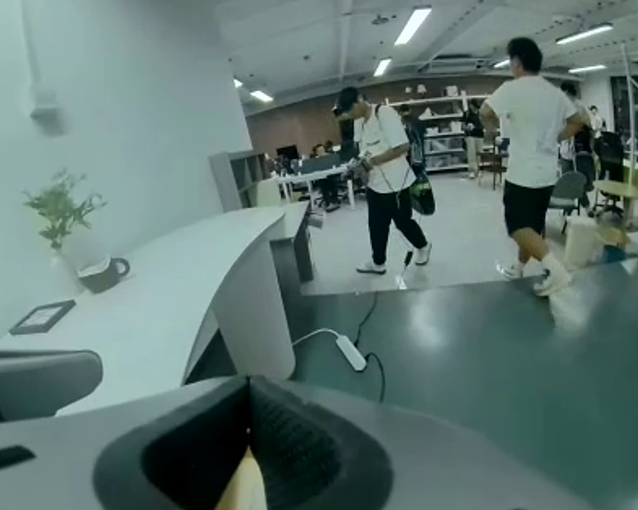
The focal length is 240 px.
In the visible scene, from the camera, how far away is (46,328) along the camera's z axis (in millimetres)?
283

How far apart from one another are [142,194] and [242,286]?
1.952 feet

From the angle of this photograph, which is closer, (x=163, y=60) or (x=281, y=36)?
(x=163, y=60)

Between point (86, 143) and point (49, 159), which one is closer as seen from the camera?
point (49, 159)

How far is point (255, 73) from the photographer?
364.9 cm

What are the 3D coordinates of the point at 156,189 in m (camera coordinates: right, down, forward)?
(-0.706, -0.305, 0.909)

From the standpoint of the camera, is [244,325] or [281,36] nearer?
[244,325]

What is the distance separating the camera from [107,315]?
1.109ft

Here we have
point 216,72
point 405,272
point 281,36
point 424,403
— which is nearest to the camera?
point 424,403

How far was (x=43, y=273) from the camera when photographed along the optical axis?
0.382 meters

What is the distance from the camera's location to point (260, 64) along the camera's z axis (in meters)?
3.349

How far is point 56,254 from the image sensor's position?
380 millimetres

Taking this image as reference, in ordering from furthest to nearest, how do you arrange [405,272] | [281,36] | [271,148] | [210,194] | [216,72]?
[271,148] → [281,36] → [405,272] → [216,72] → [210,194]

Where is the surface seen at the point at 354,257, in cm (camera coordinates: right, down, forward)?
(37.2, 2.5, 261.3)

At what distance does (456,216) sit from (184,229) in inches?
132.60

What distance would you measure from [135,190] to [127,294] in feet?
1.978

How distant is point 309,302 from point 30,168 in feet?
5.025

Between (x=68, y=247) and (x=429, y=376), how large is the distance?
133.6 cm

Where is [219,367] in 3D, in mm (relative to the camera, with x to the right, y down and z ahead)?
(-478, 582, 1102)

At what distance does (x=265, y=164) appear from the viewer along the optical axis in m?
2.109

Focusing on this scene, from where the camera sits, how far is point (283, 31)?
2500 millimetres

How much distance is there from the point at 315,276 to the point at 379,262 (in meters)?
0.590

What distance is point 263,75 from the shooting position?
3.835 meters
